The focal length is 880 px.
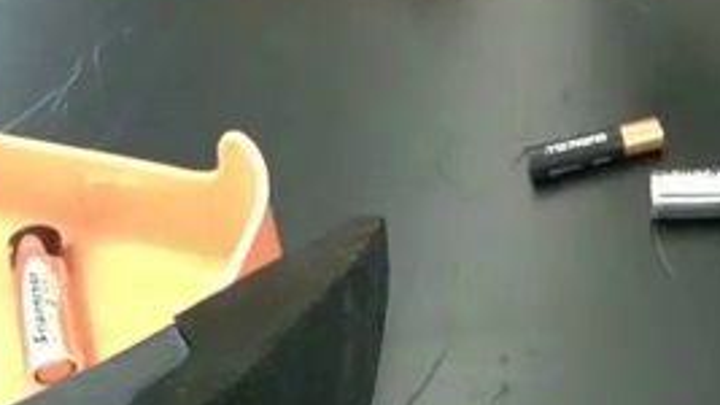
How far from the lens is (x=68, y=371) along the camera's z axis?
10.54 inches

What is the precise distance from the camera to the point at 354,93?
0.32 metres

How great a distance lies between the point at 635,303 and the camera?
0.24m

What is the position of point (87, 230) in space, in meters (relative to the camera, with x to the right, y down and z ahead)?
(-0.082, 0.008, 0.293)

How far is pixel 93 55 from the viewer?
36.6cm

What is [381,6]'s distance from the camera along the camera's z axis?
1.154 feet

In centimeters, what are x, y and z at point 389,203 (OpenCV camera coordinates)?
(1.1, 0.0, 28.7)

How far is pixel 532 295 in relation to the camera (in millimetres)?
254

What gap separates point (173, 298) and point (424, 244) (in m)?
0.07

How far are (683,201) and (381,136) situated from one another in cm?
10.7

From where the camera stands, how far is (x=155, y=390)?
0.229ft

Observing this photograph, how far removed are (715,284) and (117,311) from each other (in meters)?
0.17

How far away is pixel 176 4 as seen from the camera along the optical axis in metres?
0.38

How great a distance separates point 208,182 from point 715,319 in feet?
0.48

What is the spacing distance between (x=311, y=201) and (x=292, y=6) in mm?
105

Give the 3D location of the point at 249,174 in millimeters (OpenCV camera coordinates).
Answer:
(-27, -8, 234)

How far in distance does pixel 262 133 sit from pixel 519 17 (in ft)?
0.35

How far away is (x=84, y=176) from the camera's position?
27.7 cm
